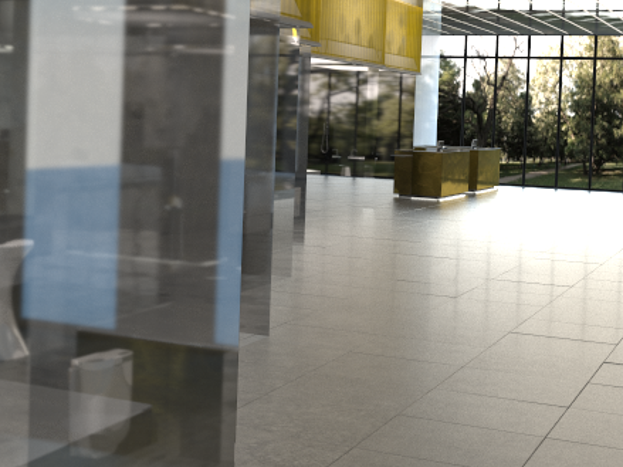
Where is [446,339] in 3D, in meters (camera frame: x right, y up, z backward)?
(1.50, -1.20, -14.38)

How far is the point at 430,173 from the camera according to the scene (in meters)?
38.9

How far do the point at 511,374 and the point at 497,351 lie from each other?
1172mm

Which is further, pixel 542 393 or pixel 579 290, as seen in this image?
pixel 579 290

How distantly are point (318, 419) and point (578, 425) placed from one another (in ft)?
7.21

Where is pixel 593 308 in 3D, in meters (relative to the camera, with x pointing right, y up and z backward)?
(3.79, -1.00, -17.49)

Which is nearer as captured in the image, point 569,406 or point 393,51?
point 569,406

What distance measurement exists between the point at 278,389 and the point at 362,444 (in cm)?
181

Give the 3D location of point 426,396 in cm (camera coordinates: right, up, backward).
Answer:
(101, -146, -1141)

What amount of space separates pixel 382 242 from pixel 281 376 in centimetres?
1339

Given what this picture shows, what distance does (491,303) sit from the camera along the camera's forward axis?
17477 millimetres

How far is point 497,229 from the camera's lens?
2930 centimetres

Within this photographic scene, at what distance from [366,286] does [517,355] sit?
504cm

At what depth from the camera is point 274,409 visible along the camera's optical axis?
10531 millimetres

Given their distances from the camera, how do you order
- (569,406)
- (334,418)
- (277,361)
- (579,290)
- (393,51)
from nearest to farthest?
(334,418) → (569,406) → (277,361) → (579,290) → (393,51)

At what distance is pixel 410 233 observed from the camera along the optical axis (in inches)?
1071

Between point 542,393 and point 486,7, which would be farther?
point 486,7

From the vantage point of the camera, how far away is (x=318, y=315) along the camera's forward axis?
15513 millimetres

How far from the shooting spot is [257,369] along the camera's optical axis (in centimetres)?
1209

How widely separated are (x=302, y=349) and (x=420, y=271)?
298 inches

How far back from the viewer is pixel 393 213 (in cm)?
3255

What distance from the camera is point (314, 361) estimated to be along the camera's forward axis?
1268 cm

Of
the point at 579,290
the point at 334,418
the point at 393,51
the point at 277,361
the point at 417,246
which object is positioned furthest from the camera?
the point at 393,51
